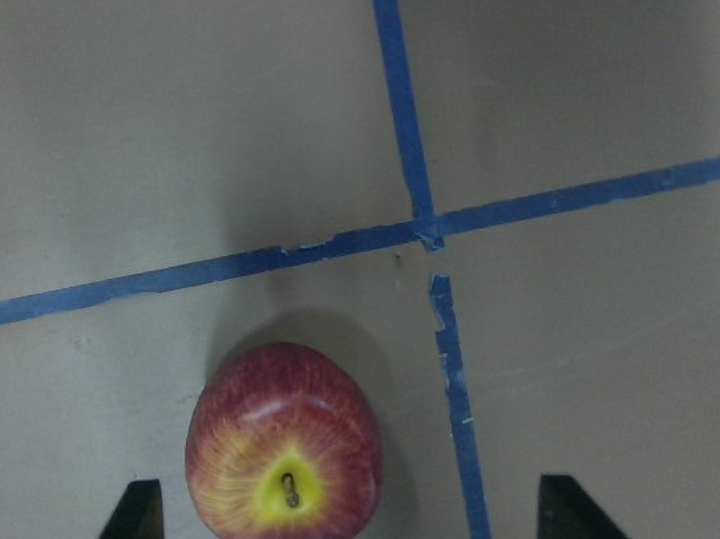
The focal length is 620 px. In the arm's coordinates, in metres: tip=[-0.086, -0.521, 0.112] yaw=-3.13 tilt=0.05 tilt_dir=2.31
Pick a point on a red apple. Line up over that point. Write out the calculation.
Red apple: at (284, 473)
Spot straight below the gripper: (331, 416)
Gap right in the picture: about -0.017 m
Gap up in the picture: about -0.021 m
Picture right, in the arm's axes = (cos(yaw), sin(yaw)) = (cos(-3.13), sin(-3.13)) = (-1.000, -0.012)
Picture up, in the arm's axes = (-sin(yaw), cos(yaw)) = (0.012, -1.000)
Move = gap right * picture right + gap up * picture up = -0.017 * (-1.000, -0.012) + (-0.021) * (0.012, -1.000) = (0.017, 0.021) m
New position = tip + move = (-0.086, -0.521) + (0.017, 0.021) = (-0.069, -0.500) m
Distance to move = sqrt(0.017^2 + 0.021^2) = 0.027 m
Lined up to begin with (within 0.02 m)? 0.027 >= 0.02, so no
